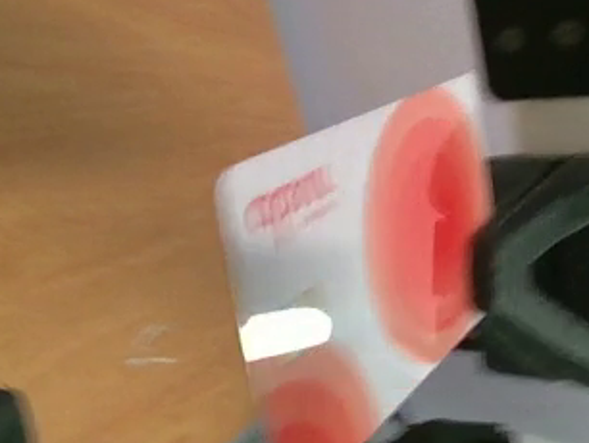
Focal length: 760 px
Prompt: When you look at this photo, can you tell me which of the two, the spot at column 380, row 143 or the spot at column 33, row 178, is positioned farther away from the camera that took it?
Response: The spot at column 33, row 178, I'd say.

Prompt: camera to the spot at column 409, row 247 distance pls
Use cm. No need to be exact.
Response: That's 14 cm.

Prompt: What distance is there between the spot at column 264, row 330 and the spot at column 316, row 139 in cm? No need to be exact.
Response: 3 cm

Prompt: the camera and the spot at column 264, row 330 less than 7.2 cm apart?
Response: Nope

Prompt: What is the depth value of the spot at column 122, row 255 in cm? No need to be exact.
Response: I'd say 44 cm.

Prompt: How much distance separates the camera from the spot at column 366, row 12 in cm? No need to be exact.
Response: Somewhere near 78 cm.

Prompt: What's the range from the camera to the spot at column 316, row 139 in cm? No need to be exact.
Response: Looks like 12 cm.

